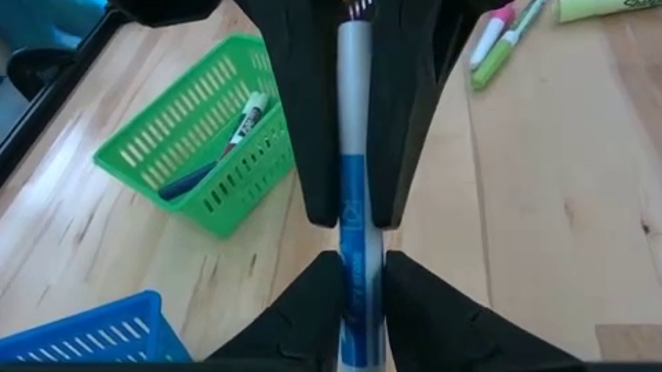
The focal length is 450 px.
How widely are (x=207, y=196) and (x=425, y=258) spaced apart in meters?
0.133

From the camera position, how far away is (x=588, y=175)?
24.9 cm

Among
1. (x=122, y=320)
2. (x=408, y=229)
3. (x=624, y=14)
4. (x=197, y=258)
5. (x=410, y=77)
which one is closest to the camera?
(x=410, y=77)

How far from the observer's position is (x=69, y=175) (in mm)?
410

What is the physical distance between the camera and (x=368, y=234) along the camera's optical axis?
3.82 inches

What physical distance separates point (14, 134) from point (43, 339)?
341mm

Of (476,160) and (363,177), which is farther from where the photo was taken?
(476,160)

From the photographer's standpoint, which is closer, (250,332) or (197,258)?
(250,332)

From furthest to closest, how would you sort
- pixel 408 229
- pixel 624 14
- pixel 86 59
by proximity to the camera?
1. pixel 86 59
2. pixel 624 14
3. pixel 408 229

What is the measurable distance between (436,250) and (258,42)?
0.703 ft

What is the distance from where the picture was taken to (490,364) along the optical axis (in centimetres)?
5.7

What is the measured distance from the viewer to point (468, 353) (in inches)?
2.39

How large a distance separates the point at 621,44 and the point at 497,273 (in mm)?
196

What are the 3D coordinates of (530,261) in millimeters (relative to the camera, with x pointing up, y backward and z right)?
(-38, -227, 101)

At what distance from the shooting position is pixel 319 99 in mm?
96

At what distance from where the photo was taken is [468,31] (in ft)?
0.419

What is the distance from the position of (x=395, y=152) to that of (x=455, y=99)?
0.804 feet

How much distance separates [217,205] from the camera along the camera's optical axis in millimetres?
278

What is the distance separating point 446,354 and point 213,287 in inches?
9.17

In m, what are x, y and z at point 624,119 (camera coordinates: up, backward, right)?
(0.039, -0.266, 0.173)

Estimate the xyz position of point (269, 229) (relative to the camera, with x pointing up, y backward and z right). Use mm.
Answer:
(-29, -294, -41)

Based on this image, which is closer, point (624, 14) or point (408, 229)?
point (408, 229)

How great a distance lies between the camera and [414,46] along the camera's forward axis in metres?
0.091
